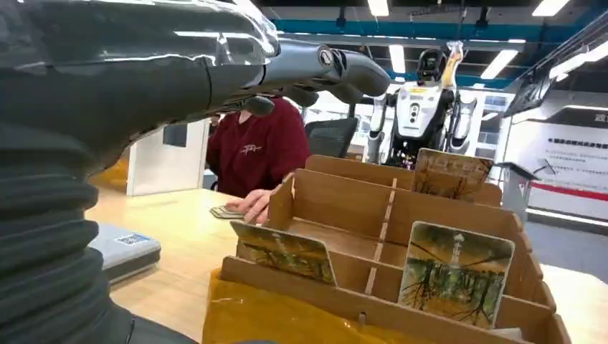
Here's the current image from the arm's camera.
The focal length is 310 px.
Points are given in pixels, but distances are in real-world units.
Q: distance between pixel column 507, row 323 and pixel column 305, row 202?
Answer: 185 millimetres.
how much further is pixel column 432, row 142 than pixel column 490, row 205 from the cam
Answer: 1301 millimetres.
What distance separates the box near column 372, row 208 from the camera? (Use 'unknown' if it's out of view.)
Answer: 283 millimetres.
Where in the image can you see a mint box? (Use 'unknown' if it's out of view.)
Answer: unknown
